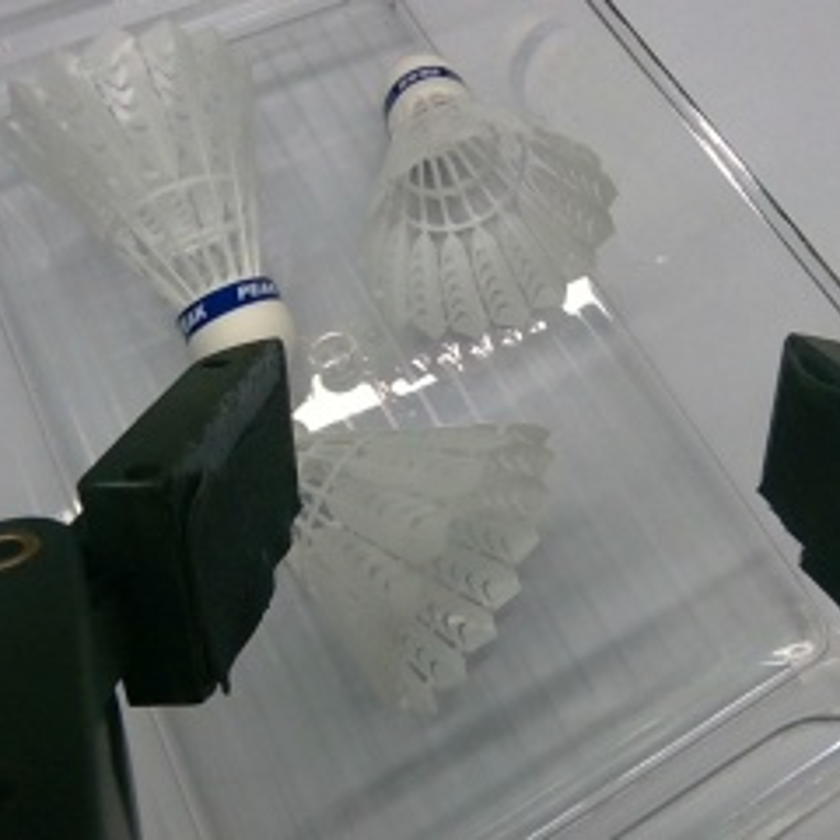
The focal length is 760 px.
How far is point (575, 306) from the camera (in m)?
0.22
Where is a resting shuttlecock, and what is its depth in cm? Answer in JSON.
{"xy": [488, 218], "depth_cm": 22.2}
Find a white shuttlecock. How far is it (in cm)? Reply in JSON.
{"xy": [131, 117], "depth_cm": 16.9}
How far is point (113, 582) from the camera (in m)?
0.08
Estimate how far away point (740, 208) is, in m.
0.24
